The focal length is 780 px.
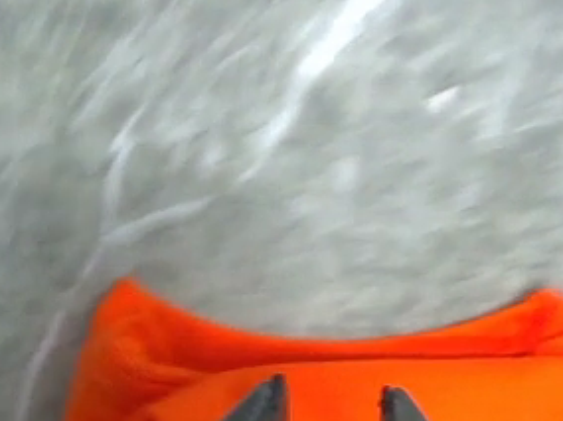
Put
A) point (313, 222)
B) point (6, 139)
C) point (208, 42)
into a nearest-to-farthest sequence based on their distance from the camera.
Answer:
point (6, 139), point (208, 42), point (313, 222)

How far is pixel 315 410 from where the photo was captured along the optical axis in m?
0.23

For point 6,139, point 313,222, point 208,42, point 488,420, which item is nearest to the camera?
point 6,139

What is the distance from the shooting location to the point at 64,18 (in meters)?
0.19

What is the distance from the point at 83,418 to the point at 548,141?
0.643ft

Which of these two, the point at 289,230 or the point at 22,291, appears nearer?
the point at 22,291

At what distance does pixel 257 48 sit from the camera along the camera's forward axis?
0.22 metres

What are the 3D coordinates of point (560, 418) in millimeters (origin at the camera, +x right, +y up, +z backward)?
(107, -79, -281)

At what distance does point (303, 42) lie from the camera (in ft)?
0.75

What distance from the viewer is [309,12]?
0.23 m

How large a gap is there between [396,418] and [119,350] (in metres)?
0.10

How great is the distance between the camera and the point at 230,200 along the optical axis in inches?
8.56

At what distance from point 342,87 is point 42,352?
0.11 meters

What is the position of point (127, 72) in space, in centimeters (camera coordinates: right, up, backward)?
(-3.7, 3.3, -20.0)

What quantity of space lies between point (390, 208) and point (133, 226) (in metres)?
0.09

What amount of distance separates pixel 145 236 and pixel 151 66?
0.140 ft

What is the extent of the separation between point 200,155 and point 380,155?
0.06 metres

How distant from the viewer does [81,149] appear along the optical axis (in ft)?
0.64

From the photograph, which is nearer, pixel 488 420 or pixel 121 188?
pixel 121 188

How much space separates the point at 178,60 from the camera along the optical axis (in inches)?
8.19

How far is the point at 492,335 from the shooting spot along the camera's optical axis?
270mm

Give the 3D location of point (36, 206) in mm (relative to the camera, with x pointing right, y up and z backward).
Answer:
(-57, 0, -189)
